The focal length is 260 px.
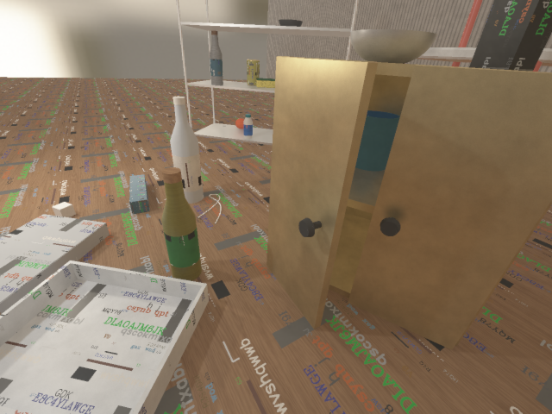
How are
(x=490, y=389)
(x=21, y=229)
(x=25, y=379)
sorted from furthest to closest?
1. (x=21, y=229)
2. (x=490, y=389)
3. (x=25, y=379)

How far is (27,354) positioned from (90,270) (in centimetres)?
14.8

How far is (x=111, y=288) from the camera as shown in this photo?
50.1cm

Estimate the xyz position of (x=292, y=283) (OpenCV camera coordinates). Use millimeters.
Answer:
(31, 142, 483)

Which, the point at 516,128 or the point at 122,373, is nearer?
the point at 516,128

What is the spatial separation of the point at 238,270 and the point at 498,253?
1.450ft

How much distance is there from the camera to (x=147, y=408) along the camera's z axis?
316 mm

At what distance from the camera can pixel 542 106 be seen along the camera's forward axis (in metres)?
0.263

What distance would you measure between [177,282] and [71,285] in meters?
0.219

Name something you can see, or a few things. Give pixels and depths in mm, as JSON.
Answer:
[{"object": "mug", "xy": [377, 141], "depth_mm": 512}, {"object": "block", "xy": [64, 210], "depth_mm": 687}, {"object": "box", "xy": [138, 194], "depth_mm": 754}, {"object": "bowl", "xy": [391, 44], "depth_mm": 358}]

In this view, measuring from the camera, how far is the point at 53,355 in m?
0.387

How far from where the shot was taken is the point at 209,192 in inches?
34.35

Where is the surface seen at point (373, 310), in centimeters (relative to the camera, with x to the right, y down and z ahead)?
(18.0, 19.1, 47.8)

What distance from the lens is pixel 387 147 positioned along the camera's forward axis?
52.3 centimetres

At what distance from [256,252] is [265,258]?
0.029 metres

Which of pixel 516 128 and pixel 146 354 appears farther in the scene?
pixel 146 354

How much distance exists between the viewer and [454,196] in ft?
1.100

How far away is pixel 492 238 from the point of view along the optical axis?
0.333 m
